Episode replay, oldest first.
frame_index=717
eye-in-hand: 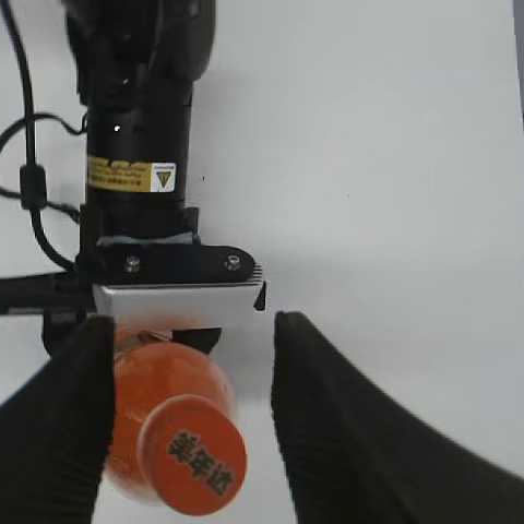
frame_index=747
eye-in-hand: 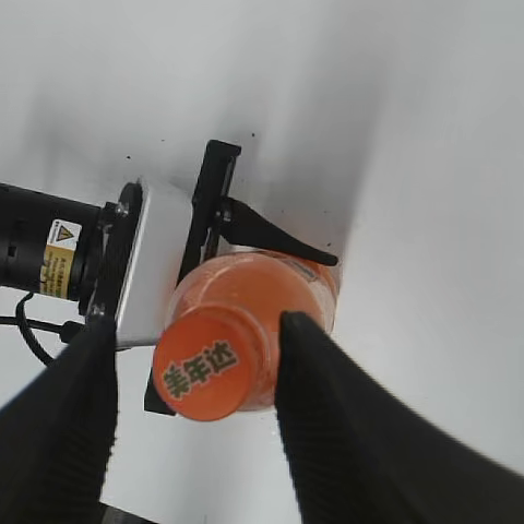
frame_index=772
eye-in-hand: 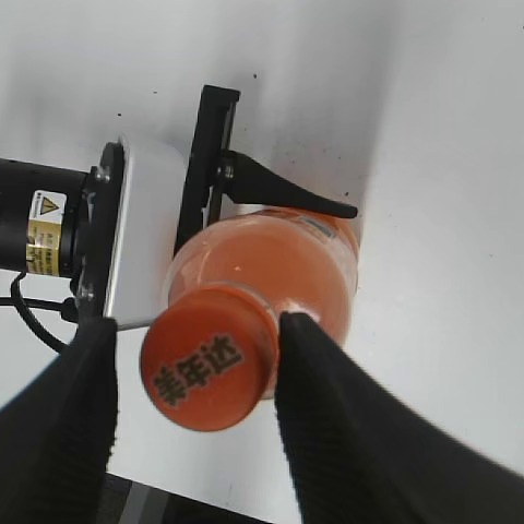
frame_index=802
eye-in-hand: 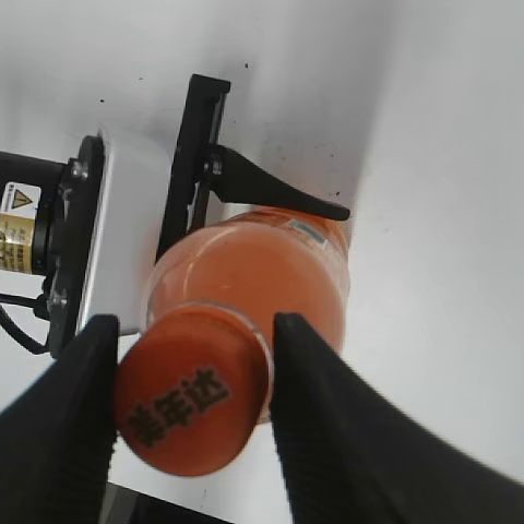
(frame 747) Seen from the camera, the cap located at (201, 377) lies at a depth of 14 cm.
